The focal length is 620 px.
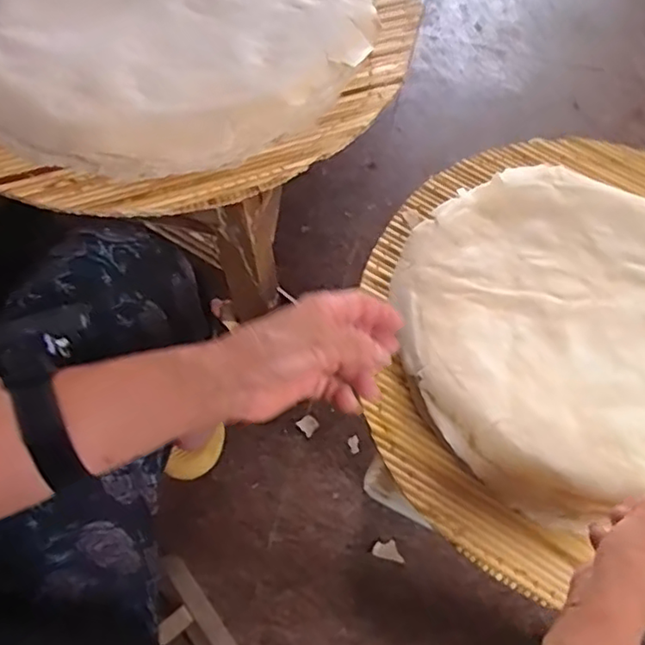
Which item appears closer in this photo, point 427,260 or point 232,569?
point 427,260

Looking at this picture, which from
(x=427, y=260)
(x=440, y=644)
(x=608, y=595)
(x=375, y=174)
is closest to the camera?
(x=608, y=595)

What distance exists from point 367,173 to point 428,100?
0.676ft

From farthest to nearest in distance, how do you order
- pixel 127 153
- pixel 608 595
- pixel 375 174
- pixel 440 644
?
pixel 375 174
pixel 440 644
pixel 127 153
pixel 608 595

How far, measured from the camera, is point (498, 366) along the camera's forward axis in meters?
0.58

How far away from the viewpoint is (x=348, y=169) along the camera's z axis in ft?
3.74

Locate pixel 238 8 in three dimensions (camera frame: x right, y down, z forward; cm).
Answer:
(-7.0, -26.9, 52.2)

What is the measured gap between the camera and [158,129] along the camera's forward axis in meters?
0.47

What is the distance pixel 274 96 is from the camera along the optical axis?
474mm

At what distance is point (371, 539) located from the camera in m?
0.84

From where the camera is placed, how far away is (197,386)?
37.9 cm

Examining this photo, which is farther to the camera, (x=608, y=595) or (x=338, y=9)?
(x=338, y=9)

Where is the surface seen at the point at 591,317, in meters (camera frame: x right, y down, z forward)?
(0.271, -0.006, 0.606)

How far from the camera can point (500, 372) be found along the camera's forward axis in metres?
0.57

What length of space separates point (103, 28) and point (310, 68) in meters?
0.18

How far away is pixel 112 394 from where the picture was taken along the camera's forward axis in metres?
0.38

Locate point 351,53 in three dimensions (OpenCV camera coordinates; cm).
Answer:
(2.5, -22.1, 49.7)

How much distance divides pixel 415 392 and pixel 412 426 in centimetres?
3.3

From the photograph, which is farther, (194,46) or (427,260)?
(427,260)

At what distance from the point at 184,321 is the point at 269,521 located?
18.58 inches

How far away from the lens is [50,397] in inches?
14.65

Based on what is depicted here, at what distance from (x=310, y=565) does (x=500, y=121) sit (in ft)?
2.86

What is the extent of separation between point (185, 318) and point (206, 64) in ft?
0.66
